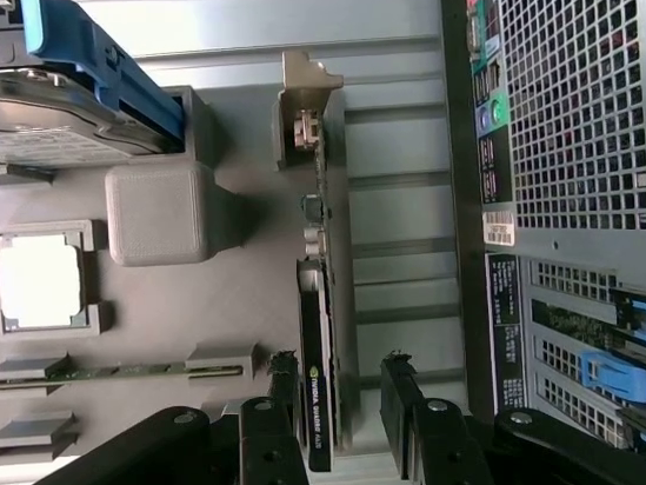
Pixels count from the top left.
**Question:** I want to know how far the grey parts holder near (x=245, y=300) is from the camera. Measure in centimeters. Return JSON.
**Answer:** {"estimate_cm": 26.9}

**Question:** Order the surface at (x=595, y=482) and the silvery bracket near (x=306, y=111) by distance to the camera: which is closest? Return JSON.
**Answer:** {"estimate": "surface at (x=595, y=482)"}

**Question:** How much distance lies between the grey parts holder near (x=245, y=300) and the silvery bracket near (x=306, y=111), point to point? Measure in centimeters. Return JSON.
**Answer:** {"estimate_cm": 12.6}

**Question:** Distance from camera to the surface at (x=440, y=353) minus distance to the surface at (x=605, y=446): what is it? Measure in centimeters. Return JSON.
**Answer:** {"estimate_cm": 18.8}

